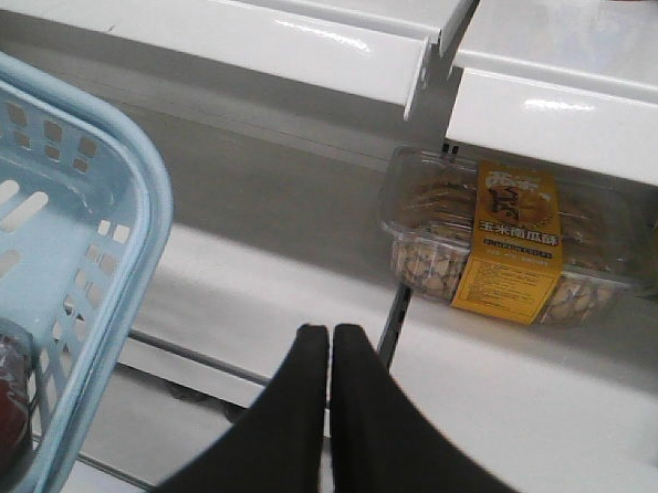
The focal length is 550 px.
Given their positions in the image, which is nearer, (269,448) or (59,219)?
(269,448)

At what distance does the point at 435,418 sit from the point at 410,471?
15.15 inches

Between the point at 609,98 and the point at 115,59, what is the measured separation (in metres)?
0.707

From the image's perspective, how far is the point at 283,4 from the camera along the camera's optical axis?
25.9 cm

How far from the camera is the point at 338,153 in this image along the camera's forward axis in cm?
71.6

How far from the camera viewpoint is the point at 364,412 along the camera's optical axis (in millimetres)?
83

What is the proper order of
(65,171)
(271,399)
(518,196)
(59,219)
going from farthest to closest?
1. (518,196)
2. (59,219)
3. (65,171)
4. (271,399)

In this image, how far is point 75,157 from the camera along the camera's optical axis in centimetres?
25.9

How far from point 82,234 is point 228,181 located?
36.2cm

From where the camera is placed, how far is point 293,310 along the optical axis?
1.661 ft

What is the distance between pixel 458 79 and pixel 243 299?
1.103 ft

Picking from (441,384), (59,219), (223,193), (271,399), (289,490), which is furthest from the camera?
(223,193)

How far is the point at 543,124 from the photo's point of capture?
0.697 ft

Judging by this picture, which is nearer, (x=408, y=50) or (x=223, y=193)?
(x=408, y=50)

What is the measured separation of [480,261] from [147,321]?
293mm

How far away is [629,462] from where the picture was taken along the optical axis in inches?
16.47

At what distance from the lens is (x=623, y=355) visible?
0.499 m

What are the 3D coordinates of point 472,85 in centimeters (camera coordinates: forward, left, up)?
(21.8, -5.8, 6.5)

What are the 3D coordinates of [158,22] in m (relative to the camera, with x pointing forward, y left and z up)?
(0.278, 0.087, 0.114)

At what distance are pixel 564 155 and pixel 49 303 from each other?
10.72 inches

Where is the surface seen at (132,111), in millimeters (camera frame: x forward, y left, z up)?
(767, 275, 190)

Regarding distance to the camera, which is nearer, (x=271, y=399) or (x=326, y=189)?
(x=271, y=399)

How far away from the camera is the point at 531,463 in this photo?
40.9 cm
